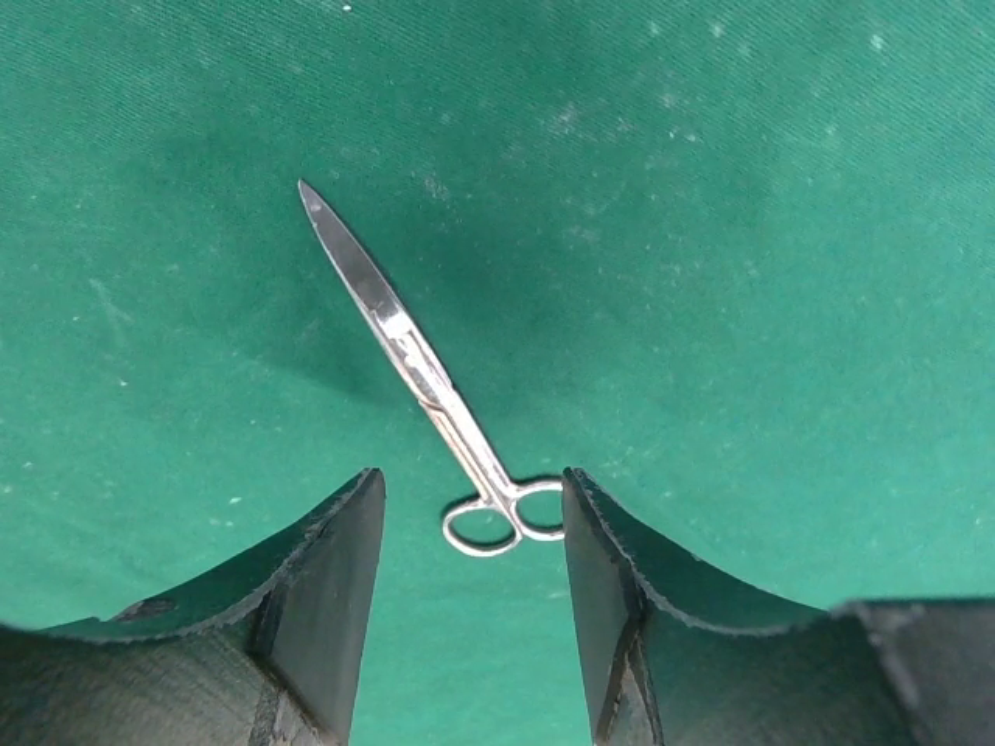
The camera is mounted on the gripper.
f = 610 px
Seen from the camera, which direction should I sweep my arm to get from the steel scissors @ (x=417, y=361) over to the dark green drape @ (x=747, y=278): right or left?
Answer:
right
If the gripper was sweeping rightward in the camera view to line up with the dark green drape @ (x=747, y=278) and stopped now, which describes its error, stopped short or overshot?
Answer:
stopped short
